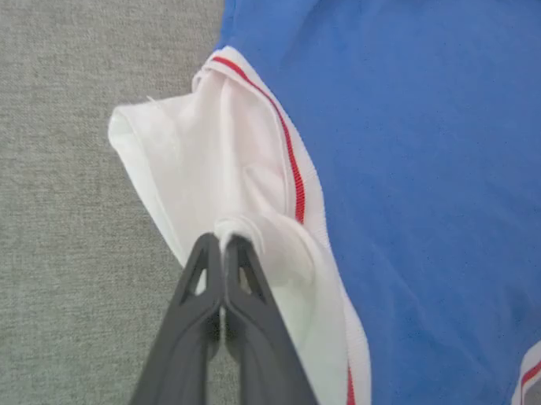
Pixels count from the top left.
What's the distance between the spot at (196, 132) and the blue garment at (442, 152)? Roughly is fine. Close to 5in.
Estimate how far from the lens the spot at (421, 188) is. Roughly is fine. Approximately 8in.
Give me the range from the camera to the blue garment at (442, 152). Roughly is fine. 8in from the camera.
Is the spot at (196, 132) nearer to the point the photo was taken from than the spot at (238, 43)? Yes.
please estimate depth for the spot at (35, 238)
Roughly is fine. Maybe 5in.
